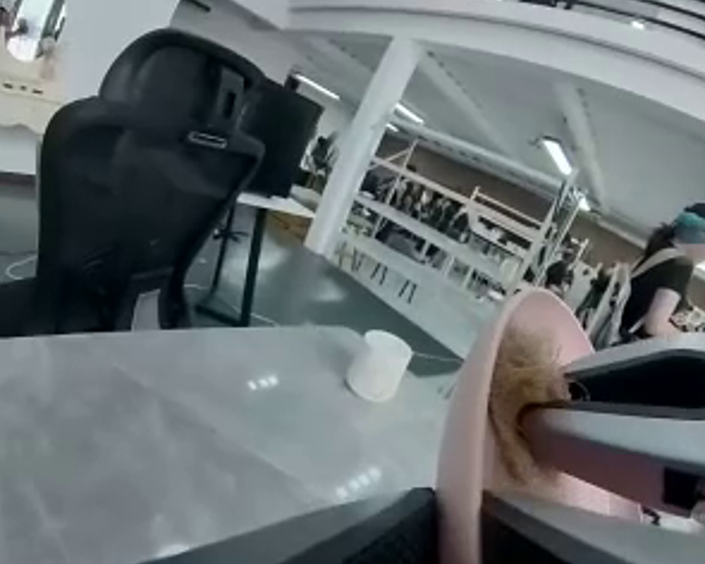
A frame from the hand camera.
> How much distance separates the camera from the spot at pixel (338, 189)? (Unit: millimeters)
3590
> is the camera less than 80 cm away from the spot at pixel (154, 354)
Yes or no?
Yes
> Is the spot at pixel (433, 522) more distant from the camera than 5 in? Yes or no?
No
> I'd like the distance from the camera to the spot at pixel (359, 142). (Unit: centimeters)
342.3
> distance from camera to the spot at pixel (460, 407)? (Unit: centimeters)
10.2
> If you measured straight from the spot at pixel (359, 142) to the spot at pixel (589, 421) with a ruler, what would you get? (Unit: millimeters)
3596
